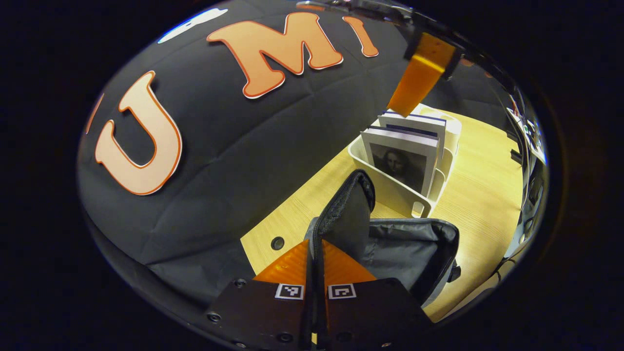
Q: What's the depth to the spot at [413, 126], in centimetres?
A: 27
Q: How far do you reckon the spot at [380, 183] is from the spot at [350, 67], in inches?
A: 19
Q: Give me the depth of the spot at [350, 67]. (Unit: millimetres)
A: 425
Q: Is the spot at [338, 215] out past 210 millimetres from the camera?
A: nope
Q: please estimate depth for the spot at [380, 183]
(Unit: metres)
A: 0.35
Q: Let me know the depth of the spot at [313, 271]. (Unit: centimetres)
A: 9
